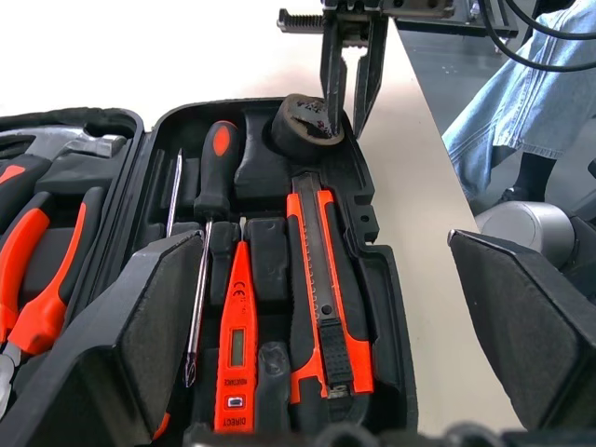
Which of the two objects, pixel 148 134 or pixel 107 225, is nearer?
pixel 107 225

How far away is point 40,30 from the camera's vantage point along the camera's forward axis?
0.416 m

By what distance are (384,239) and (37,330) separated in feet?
0.620

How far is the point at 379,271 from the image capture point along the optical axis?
0.187m

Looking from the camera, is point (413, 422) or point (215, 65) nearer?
point (413, 422)

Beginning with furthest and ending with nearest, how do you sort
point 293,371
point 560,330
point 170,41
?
point 170,41 > point 293,371 > point 560,330

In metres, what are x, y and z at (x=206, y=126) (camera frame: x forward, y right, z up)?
(0.280, -0.070, 0.075)

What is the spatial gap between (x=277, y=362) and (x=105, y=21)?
45.0 centimetres

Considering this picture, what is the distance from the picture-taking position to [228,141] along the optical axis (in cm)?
25.3

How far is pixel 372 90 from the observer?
23.7 centimetres

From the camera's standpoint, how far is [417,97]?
0.330m

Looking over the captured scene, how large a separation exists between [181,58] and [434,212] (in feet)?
0.956

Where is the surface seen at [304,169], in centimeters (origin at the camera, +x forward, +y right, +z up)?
(24.7, 0.4, 3.7)

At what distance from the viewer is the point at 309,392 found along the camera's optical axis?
0.512 feet

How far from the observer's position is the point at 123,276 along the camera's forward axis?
7.1 cm

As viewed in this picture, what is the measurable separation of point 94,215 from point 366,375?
17.2 centimetres

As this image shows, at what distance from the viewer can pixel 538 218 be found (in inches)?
13.72

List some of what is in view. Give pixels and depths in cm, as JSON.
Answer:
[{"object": "utility knife", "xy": [322, 289], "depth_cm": 18.4}]
